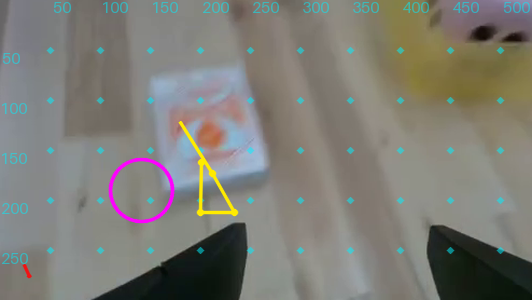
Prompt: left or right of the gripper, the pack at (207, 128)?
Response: left

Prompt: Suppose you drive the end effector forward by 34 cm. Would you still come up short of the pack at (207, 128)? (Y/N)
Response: N

